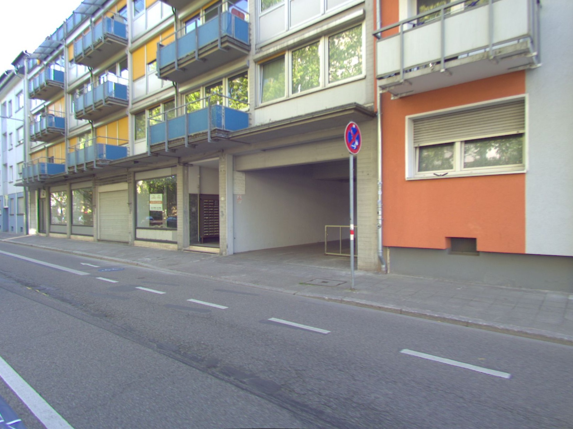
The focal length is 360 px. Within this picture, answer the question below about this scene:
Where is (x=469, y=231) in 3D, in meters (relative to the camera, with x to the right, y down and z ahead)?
(3.54, 0.33, 7.12)

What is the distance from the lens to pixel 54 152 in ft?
75.2

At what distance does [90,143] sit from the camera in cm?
1858

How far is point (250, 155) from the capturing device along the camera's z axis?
469 inches

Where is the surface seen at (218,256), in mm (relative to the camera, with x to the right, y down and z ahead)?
(-2294, 1373, 12042)

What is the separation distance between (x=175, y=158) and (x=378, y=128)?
834 centimetres

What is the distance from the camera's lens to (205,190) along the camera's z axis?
48.1 feet

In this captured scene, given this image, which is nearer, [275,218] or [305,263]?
[305,263]

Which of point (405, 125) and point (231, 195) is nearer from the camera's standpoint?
point (405, 125)

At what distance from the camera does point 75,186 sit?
20628mm

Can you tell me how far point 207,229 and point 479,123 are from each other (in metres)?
10.2

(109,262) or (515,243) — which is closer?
(515,243)

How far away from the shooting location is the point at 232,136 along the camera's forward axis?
10262 mm

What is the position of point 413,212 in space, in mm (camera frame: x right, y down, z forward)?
(2710, -32, 7784)

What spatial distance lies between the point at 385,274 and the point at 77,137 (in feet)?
64.4

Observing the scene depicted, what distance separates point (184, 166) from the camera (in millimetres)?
13572

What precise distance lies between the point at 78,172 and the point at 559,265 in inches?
718

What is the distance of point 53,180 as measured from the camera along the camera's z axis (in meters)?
21.1

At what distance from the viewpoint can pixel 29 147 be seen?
2636cm

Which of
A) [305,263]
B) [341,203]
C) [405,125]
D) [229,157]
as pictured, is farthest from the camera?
[341,203]

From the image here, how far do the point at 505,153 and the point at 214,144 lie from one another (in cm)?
767

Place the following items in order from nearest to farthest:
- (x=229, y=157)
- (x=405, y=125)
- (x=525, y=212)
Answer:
(x=525, y=212)
(x=405, y=125)
(x=229, y=157)

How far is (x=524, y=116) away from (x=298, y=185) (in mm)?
9219
